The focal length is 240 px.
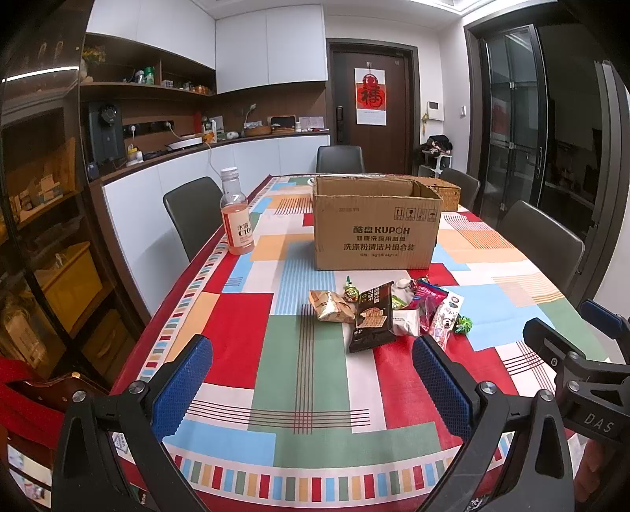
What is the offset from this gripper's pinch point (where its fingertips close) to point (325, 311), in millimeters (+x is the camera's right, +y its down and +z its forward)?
(18, 22, 187)

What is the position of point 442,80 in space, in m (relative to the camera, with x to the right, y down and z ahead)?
(1.393, -2.006, 1.712)

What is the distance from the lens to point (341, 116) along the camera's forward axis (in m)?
2.21

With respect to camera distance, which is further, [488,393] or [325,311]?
[325,311]

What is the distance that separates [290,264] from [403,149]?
2540 mm

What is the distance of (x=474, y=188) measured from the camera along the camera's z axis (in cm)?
80.2

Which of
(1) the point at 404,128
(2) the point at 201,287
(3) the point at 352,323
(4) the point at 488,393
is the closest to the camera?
(4) the point at 488,393

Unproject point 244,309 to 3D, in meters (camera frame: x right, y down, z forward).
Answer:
(-0.111, 0.067, 0.382)

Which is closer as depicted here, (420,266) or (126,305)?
(420,266)

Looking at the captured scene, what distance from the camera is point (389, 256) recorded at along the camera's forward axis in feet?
1.45

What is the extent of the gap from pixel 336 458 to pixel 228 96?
2.69 m

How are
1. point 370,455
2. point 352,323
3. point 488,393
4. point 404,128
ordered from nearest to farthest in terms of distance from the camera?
point 488,393, point 370,455, point 352,323, point 404,128

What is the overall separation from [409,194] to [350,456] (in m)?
0.51

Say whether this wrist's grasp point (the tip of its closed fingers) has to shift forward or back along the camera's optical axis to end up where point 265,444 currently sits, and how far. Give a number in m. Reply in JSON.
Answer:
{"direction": "forward", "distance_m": 0.068}

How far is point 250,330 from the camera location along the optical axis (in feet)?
1.12

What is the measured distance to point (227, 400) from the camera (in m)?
0.24

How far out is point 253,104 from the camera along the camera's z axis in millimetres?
1957

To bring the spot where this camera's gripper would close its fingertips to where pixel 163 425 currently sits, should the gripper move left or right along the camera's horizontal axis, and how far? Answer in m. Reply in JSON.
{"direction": "left", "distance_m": 0.050}

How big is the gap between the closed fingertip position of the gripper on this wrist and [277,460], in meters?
0.17

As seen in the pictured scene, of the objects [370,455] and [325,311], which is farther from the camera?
[325,311]

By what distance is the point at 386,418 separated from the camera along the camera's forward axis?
0.712ft

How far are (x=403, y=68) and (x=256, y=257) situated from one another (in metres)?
2.77

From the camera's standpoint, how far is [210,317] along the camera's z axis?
0.36m

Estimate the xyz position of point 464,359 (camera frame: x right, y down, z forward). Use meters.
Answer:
(0.209, 0.125, 0.268)

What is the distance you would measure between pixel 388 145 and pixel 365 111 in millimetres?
469

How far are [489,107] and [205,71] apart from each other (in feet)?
8.21

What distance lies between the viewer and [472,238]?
0.57 meters
